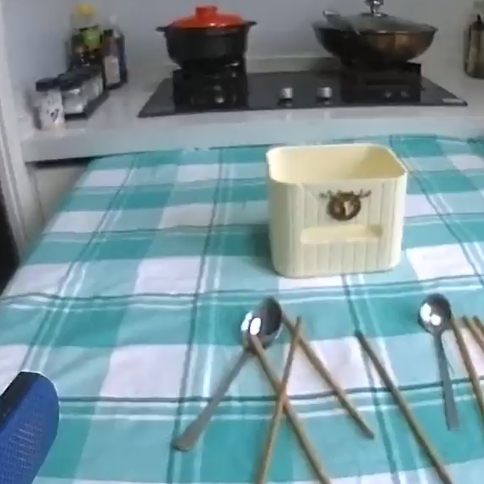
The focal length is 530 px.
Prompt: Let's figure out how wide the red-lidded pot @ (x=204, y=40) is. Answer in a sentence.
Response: That'd be about 21.2 centimeters.

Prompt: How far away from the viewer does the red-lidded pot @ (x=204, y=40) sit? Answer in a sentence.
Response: I'd say 116.2 centimeters.

